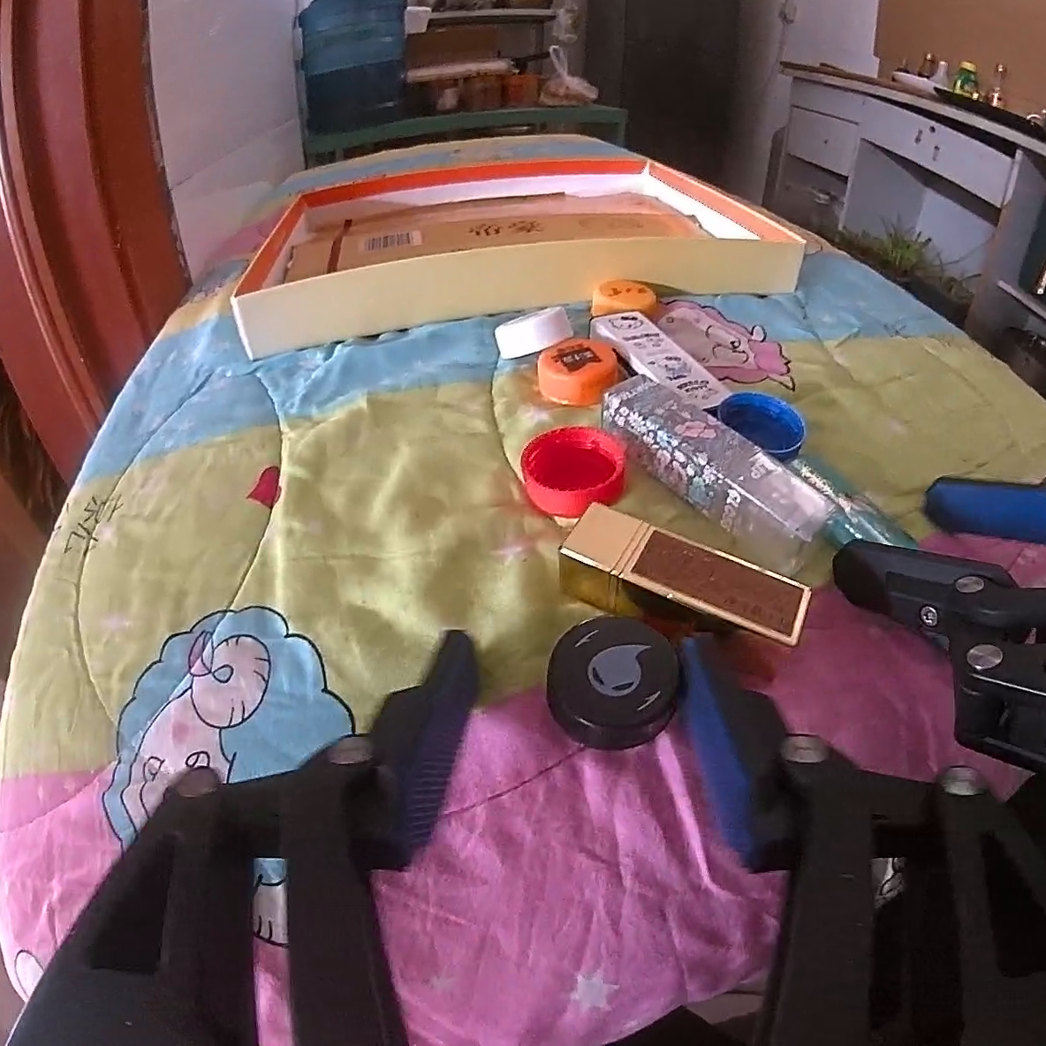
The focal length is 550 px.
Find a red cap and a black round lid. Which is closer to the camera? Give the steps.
Red cap: at (571, 469), depth ≈ 16.7 cm
Black round lid: at (615, 672), depth ≈ 11.3 cm
Comparison: 11.3 < 16.7
Closer to the camera: black round lid
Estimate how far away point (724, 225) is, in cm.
33.7
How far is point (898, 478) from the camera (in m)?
0.18
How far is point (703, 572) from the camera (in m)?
0.12
